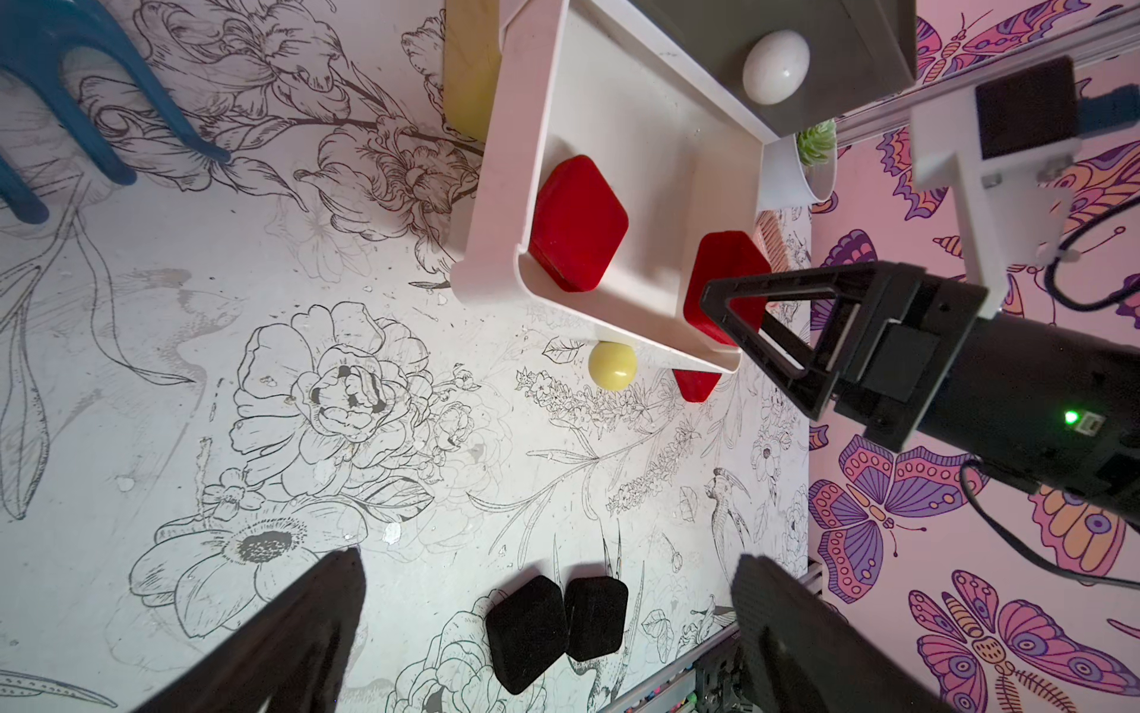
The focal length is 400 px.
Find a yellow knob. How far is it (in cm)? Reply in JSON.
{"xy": [611, 357], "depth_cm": 23.1}
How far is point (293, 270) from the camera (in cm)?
22.3
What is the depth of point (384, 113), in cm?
25.6
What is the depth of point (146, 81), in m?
0.18
